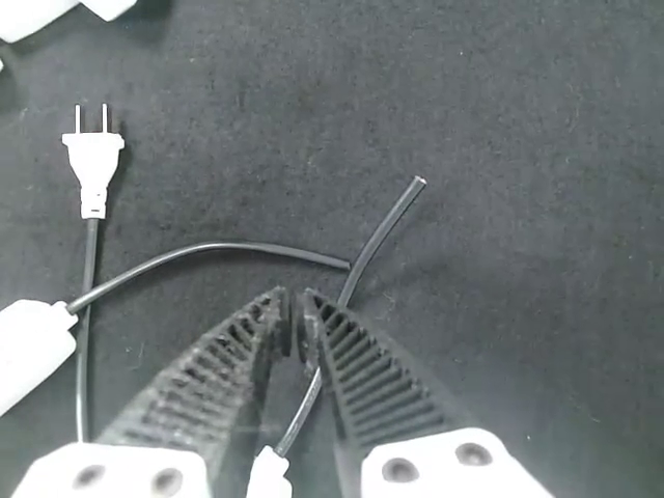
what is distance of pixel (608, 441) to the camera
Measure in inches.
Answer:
7.6 inches
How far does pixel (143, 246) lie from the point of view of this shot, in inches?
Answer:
8.4 inches
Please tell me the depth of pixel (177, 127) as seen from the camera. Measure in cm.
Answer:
22.5 centimetres
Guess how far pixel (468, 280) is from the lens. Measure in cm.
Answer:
20.6 centimetres
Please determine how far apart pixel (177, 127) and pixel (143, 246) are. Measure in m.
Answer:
0.059 metres
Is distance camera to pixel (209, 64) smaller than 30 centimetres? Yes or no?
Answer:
yes
